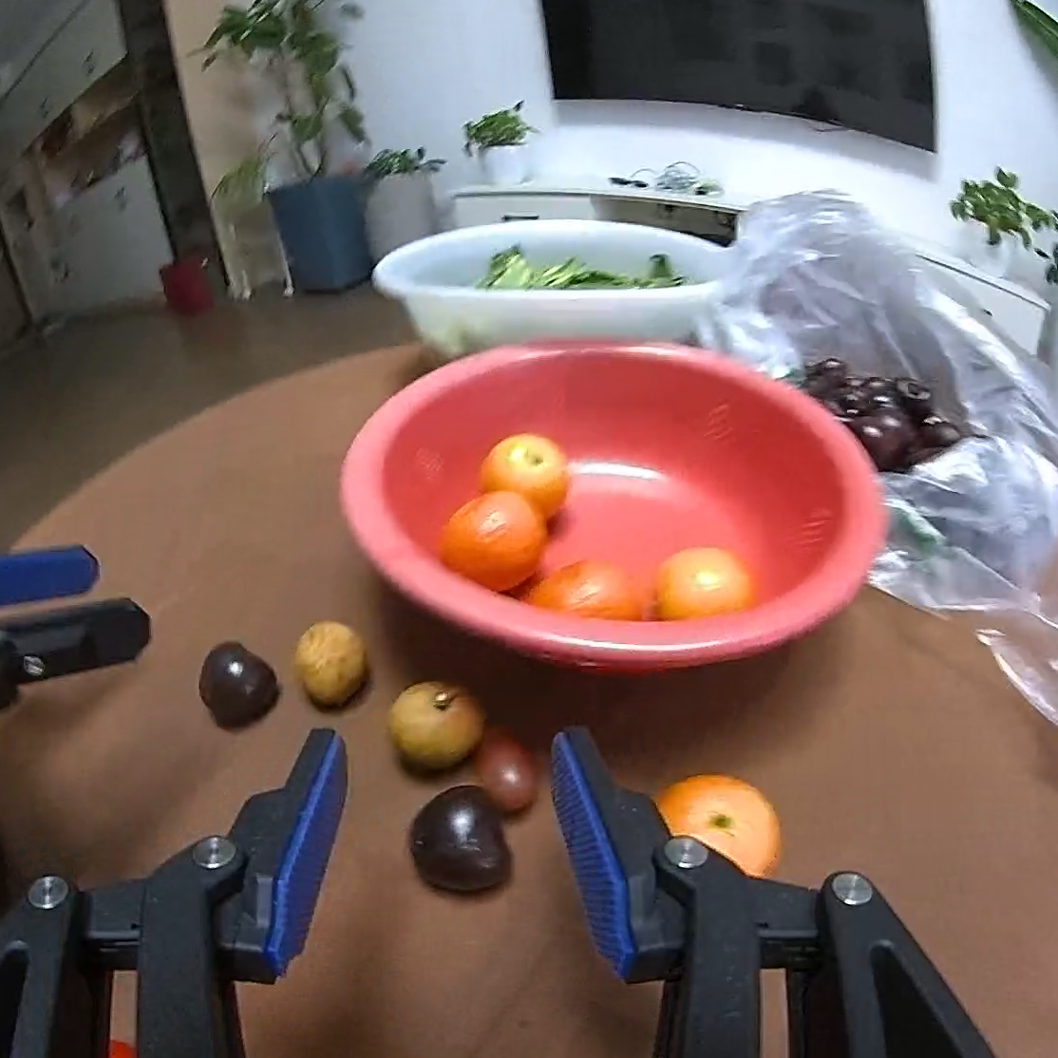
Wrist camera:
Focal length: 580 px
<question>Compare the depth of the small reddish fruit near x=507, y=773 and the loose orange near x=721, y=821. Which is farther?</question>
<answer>the small reddish fruit</answer>
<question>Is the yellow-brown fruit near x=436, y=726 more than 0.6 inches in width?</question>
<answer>yes</answer>
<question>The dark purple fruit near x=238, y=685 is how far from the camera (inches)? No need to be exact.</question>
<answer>7 inches</answer>
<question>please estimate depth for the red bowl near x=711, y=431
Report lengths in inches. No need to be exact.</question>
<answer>10 inches</answer>
